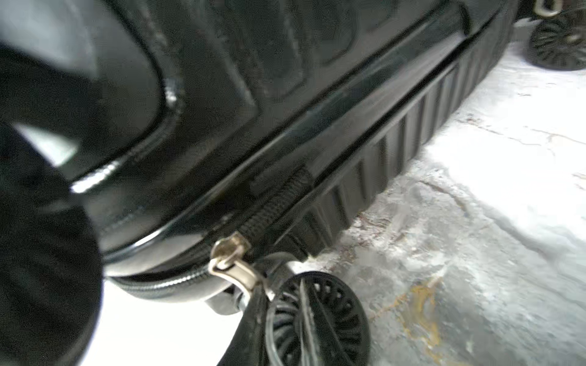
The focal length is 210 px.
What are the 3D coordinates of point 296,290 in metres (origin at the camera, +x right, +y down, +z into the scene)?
(0.004, 0.044, 0.088)

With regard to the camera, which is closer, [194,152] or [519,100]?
[194,152]

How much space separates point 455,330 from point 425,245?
0.153ft

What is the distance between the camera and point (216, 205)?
0.080 metres

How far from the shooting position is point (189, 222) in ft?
0.255

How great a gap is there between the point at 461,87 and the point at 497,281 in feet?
0.409

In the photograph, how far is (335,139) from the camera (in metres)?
0.092

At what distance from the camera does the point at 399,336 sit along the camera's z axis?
12.0 cm

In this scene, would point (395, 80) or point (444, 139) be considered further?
point (444, 139)

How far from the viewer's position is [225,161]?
0.240 ft

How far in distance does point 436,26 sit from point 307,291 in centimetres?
11.9

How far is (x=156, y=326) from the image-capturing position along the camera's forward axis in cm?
18.3

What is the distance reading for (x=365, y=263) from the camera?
0.494 ft

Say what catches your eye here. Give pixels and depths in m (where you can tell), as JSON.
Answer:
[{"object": "zipper", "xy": [278, 203], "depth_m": 0.089}, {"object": "large blurred mass", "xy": [47, 253]}, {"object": "wheel", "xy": [350, 319]}]

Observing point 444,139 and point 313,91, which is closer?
point 313,91

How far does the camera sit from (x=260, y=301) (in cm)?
7.2

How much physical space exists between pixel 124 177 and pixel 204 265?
4.7 centimetres

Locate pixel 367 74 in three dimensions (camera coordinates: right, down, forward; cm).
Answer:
(3.3, -4.0, 8.4)
